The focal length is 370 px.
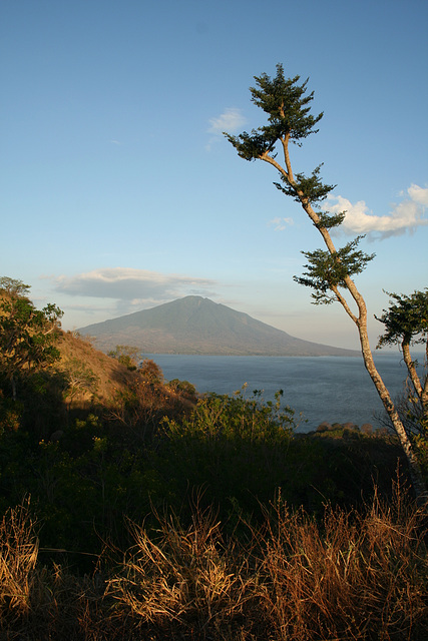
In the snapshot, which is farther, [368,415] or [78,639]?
[368,415]

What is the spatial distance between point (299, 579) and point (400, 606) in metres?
0.66

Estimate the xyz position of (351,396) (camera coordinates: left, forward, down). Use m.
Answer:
(-22.64, 61.66, 12.48)

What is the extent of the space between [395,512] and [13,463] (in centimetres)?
628

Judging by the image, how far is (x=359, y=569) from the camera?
2.69 metres

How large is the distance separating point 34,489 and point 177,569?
3.67 metres

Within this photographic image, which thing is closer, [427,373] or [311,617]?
[311,617]

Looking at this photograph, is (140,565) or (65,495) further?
(65,495)

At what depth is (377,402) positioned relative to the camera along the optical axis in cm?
5619

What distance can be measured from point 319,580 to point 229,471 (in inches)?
152

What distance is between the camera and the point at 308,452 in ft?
25.7

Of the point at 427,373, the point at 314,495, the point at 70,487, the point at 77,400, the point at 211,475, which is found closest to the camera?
the point at 70,487

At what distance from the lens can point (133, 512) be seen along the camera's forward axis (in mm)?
4746

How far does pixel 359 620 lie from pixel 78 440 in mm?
12978

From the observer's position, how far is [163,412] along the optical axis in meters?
17.2

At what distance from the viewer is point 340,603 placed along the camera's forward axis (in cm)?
251

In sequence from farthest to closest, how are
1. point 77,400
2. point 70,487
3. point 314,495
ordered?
point 77,400 > point 314,495 > point 70,487

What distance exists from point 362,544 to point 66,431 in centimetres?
1301

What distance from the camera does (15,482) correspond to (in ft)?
19.2

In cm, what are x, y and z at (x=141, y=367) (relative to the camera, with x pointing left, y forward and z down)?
(502, 2602, 324)

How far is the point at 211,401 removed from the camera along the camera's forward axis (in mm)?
10000

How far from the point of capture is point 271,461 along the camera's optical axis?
22.9 feet

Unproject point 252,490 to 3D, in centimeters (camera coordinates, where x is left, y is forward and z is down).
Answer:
(-63, 616, 280)
